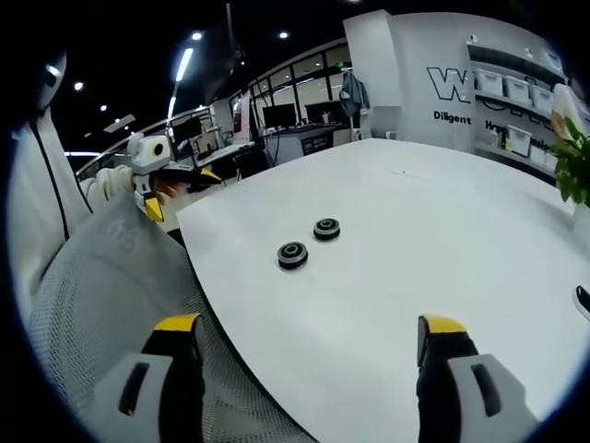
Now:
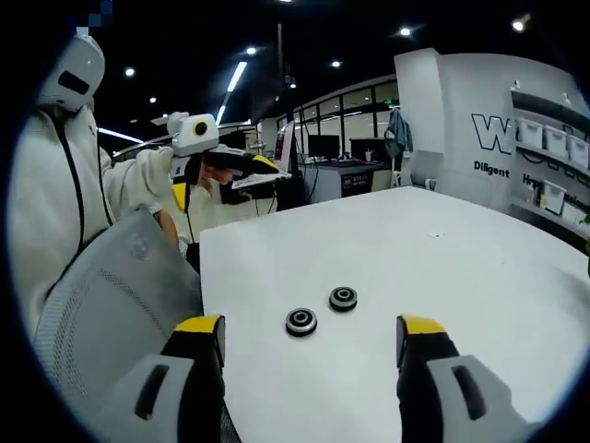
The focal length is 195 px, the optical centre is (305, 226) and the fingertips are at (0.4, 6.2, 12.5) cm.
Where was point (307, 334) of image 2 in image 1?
[299, 264]
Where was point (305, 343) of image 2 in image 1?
[299, 274]
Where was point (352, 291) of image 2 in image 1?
[334, 220]
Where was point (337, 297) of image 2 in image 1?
[321, 227]
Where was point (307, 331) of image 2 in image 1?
[299, 262]
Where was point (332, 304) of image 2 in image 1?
[316, 234]
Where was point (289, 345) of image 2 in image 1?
[285, 278]
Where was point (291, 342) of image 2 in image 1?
[285, 276]
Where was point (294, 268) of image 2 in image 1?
[273, 216]
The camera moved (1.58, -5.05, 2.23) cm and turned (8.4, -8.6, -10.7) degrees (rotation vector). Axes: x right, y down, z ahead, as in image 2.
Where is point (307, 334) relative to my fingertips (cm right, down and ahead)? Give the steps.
Match in image 1: (299, 264)
Lens distortion: too large to triangulate
Depth ≈ 23.1 cm
Right of the camera ≈ 0.3 cm
Down from the camera ≈ 14.3 cm
From the fingertips = (right, down, depth) - fingertips = (0.3, 14.3, 23.1) - (0.4, 6.2, 12.5) = (-0.1, 8.1, 10.6) cm
Between the fingers? no
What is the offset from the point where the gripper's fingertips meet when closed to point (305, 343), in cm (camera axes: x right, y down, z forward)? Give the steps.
Match in image 1: (299, 274)
Lens distortion: too large to triangulate
Depth ≈ 22.2 cm
Right of the camera ≈ 0.0 cm
Down from the camera ≈ 15.3 cm
From the fingertips = (right, down, depth) - fingertips = (0.0, 15.3, 22.2) - (0.4, 6.2, 12.5) = (-0.4, 9.1, 9.7) cm
Between the fingers? no
